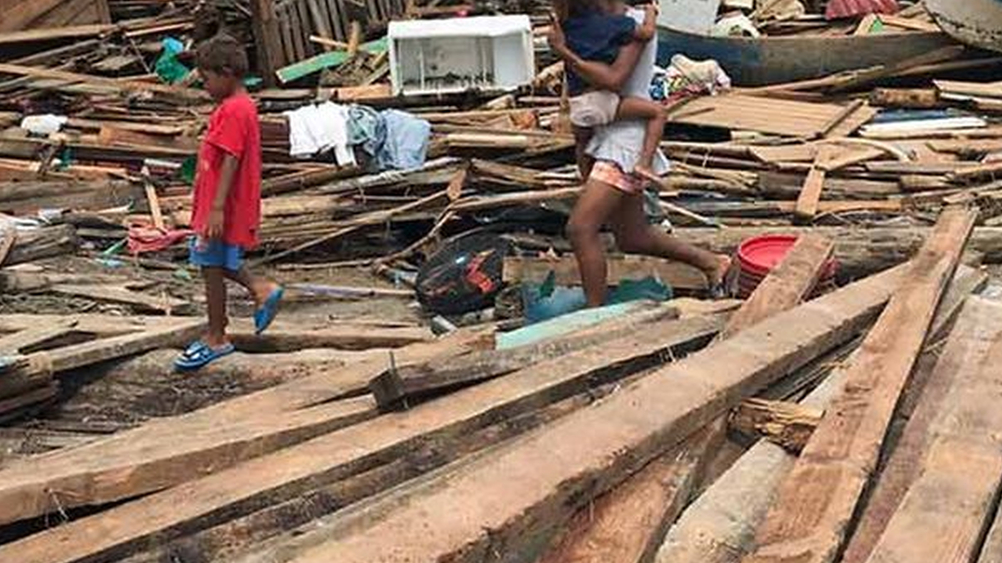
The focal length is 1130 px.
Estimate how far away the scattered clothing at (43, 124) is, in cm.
874.2
